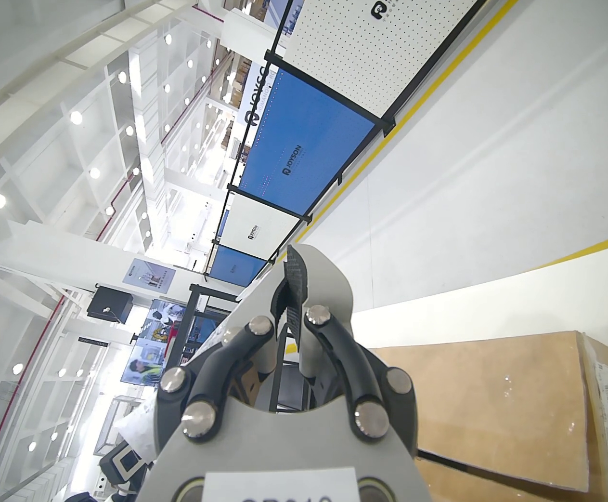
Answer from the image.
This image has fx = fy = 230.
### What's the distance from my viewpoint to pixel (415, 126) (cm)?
174.1 centimetres.

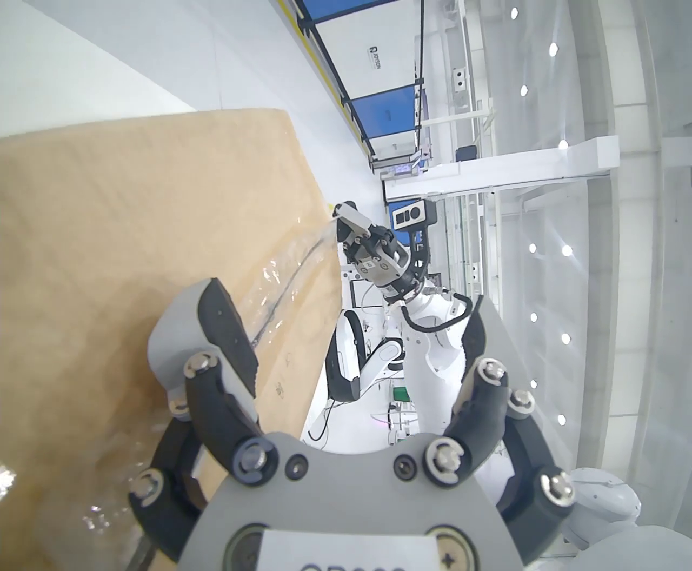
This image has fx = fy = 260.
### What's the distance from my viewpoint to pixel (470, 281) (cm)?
703.3 centimetres.

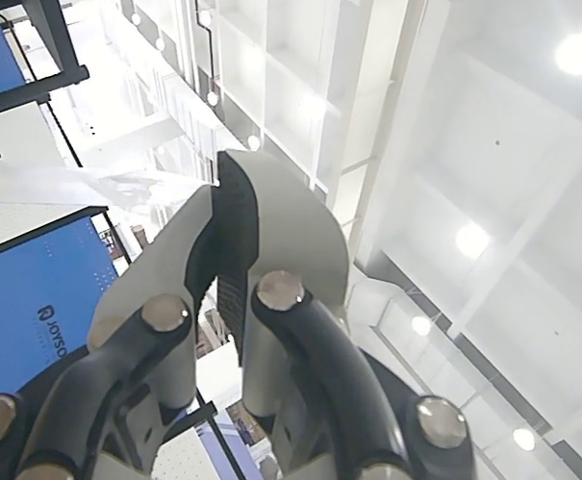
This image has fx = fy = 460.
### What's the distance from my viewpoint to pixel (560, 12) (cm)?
275.0 centimetres.

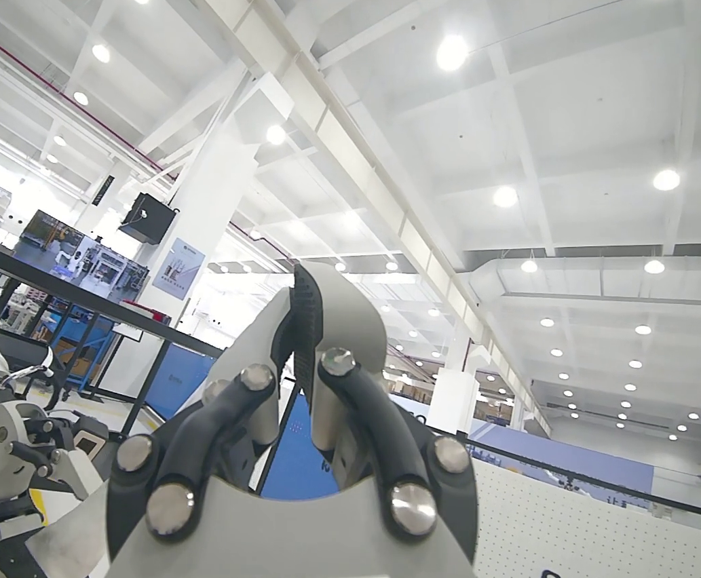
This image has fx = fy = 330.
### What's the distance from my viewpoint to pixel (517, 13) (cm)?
230.7 centimetres.

